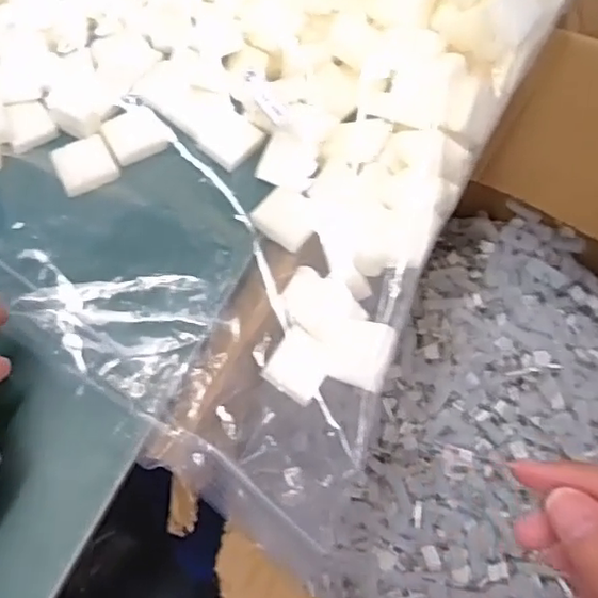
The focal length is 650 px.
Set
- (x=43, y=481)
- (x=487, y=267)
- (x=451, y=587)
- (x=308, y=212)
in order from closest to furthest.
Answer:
(x=43, y=481) → (x=308, y=212) → (x=451, y=587) → (x=487, y=267)

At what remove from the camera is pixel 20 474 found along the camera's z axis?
393 mm

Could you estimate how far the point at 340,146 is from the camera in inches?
19.33

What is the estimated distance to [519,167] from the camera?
0.692m

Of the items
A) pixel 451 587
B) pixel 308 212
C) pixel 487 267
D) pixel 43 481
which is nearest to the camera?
pixel 43 481

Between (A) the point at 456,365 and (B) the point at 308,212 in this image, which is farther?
(A) the point at 456,365

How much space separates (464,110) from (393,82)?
0.179 feet

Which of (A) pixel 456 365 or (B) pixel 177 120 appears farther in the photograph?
(A) pixel 456 365

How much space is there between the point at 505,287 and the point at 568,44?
294mm

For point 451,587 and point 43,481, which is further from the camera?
point 451,587

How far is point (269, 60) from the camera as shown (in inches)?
19.39

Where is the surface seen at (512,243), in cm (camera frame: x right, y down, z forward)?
(24.6, -7.3, 81.2)

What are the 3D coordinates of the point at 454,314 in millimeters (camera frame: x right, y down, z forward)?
(165, 10, 757)

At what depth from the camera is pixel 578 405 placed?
734mm

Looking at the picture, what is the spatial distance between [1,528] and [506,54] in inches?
17.92

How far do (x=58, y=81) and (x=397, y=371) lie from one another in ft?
1.564

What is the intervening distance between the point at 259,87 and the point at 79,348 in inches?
8.53

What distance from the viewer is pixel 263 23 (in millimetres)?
489

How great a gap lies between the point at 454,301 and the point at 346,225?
12.76 inches

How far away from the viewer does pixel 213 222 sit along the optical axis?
45.0cm

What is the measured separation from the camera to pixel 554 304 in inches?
32.50

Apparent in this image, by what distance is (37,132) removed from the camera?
0.461 meters

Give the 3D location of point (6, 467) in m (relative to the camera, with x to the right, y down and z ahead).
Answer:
(-0.177, 0.100, 0.392)
